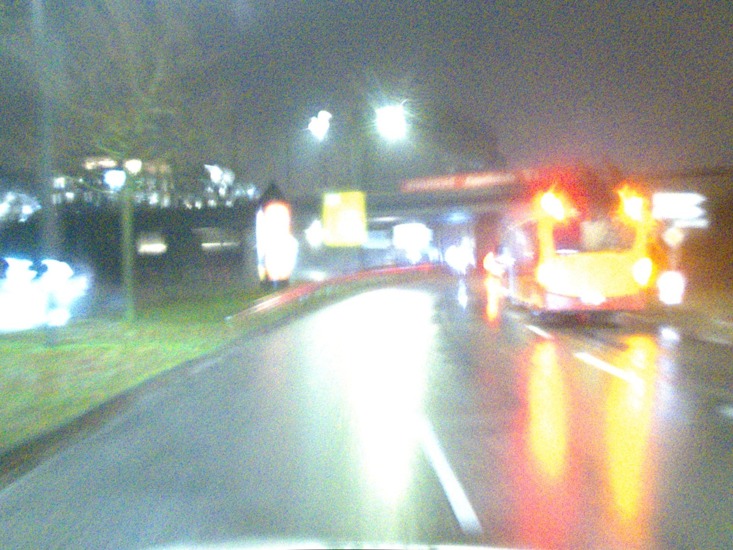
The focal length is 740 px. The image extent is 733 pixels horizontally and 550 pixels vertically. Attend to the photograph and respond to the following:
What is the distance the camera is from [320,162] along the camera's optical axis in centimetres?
4575

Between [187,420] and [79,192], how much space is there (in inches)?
448

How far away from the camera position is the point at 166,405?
25.4 feet

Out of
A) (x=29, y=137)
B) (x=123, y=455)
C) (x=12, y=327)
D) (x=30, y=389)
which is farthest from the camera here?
(x=29, y=137)

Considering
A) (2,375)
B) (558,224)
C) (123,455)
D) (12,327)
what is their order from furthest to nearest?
1. (558,224)
2. (12,327)
3. (2,375)
4. (123,455)

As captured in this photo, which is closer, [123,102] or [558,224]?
[123,102]

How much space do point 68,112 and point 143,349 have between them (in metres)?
7.59

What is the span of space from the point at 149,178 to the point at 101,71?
19.8ft

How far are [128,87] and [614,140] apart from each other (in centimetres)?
1391

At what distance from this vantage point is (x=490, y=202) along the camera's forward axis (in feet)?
203

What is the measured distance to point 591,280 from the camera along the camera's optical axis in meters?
18.3

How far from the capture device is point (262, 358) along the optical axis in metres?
11.7

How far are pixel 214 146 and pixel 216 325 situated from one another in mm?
4339

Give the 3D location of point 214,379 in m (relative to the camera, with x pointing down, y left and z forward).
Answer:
(1.32, 2.01, 9.76)

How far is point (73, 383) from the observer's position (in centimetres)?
825

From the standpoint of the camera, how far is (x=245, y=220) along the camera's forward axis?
75246 mm

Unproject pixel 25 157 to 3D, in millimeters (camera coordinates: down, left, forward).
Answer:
(-2526, 7681, 16442)

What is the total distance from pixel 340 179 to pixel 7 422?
40.3 m

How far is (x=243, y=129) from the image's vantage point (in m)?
17.9

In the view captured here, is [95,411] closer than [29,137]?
Yes

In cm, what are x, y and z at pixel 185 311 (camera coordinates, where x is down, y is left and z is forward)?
(99, 519, 2102)

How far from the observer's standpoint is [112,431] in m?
6.74

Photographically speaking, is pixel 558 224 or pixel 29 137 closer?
pixel 29 137
